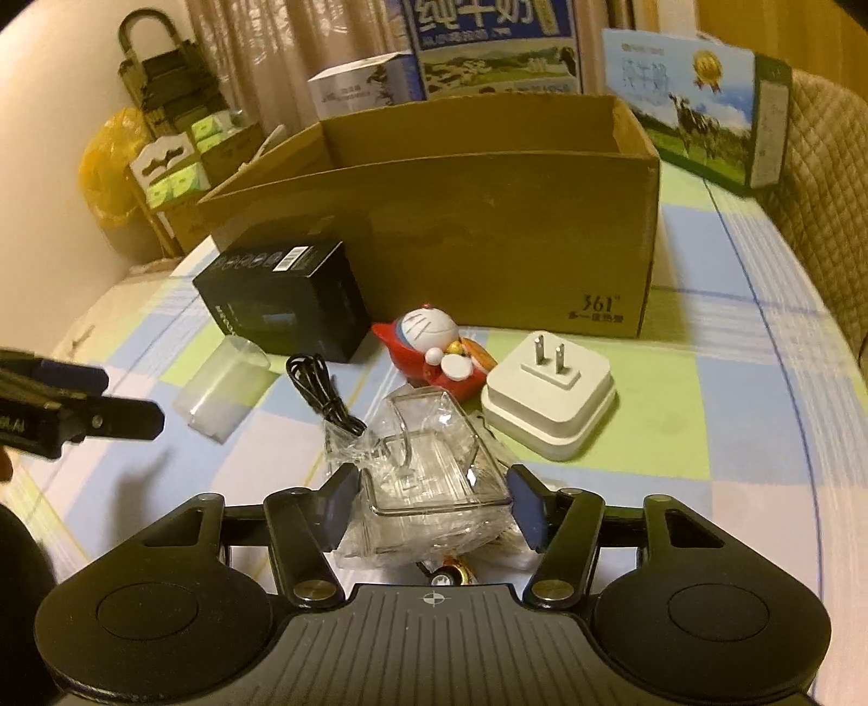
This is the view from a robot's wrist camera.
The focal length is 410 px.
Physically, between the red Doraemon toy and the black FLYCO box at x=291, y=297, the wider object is the black FLYCO box.
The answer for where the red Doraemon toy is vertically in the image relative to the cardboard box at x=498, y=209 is down.
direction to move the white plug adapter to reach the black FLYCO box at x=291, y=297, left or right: left
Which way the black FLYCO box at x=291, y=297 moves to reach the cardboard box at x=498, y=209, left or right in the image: right.
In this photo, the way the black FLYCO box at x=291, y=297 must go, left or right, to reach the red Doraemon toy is right.
